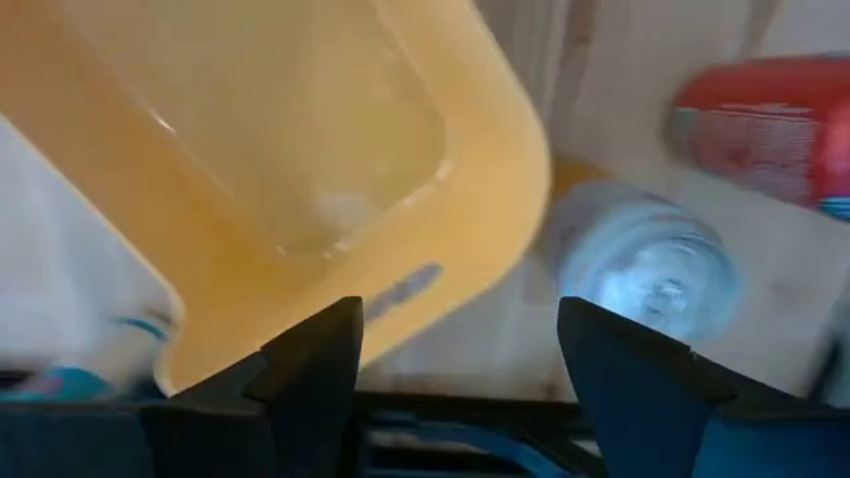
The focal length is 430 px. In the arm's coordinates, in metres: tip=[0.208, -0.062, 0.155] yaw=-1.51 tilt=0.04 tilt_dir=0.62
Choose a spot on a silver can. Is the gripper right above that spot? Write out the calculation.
Silver can: at (651, 272)
Going straight down, the gripper lands at: (451, 194)
Gap right in the picture: about 0.071 m
Gap up in the picture: about -0.007 m
Picture right, in the arm's axes = (cos(yaw), sin(yaw)) = (cos(-1.51), sin(-1.51)) = (0.061, -0.998)
Picture up, in the arm's axes = (-sin(yaw), cos(yaw)) = (0.998, 0.061)
Move = gap right * picture right + gap up * picture up = 0.071 * (0.061, -0.998) + (-0.007) * (0.998, 0.061) = (-0.003, -0.071) m
Target = tip + move = (0.208, -0.062) + (-0.003, -0.071) = (0.205, -0.133) m
Length of the move = sqrt((-0.003)^2 + (-0.071)^2) = 0.071 m
Lined up (within 0.02 m)? 0.071 >= 0.02, so no
